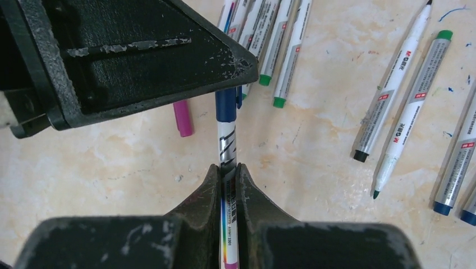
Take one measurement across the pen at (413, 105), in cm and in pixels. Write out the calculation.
Physical size ≈ 13.5 cm
Edge pixels: (374, 198), (445, 30)
Apparent size = √((445 - 374)² + (198 - 30)²) = 182 px
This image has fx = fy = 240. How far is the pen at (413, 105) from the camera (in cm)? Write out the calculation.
Distance = focal length × physical size / apparent size = 240 × 13.5 / 182 = 17.8 cm
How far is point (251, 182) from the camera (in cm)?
11.1
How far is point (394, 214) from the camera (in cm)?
18.8
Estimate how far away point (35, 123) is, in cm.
8.4
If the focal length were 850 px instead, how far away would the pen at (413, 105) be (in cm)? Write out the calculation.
Distance = focal length × physical size / apparent size = 850 × 13.5 / 182 = 63.0 cm
